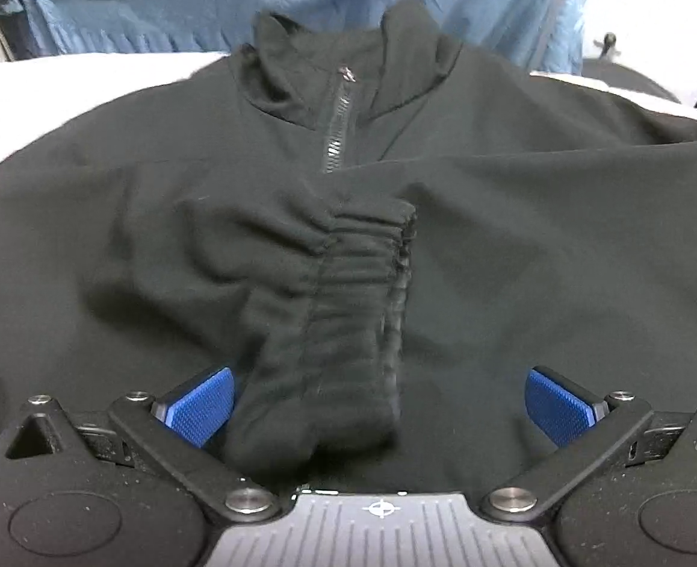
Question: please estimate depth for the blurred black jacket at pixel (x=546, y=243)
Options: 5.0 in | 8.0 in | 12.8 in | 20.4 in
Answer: 8.0 in

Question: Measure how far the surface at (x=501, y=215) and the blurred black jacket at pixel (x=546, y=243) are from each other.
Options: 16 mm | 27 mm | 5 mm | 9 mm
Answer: 27 mm

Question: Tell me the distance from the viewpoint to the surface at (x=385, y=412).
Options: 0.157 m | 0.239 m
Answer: 0.157 m

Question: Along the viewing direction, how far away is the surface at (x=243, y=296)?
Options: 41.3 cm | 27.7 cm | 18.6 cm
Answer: 18.6 cm

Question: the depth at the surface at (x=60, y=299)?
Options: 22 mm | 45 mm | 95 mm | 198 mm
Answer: 198 mm

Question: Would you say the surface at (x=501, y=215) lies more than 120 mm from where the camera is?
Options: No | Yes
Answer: Yes

